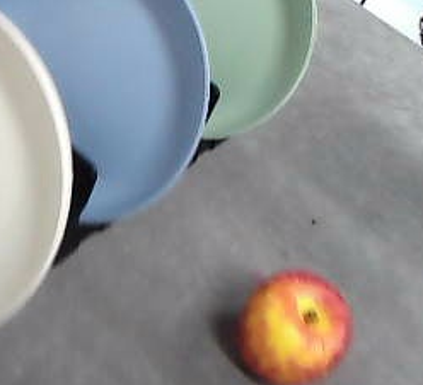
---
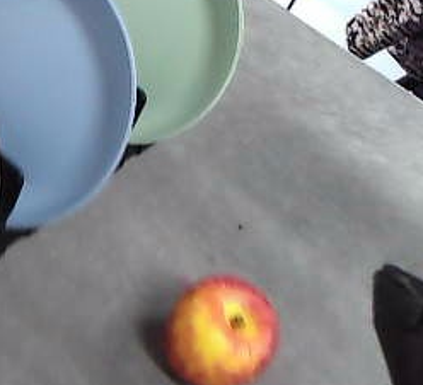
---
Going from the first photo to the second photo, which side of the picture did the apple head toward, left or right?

left

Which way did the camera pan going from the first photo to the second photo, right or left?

right

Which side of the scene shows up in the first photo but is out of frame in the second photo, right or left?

left

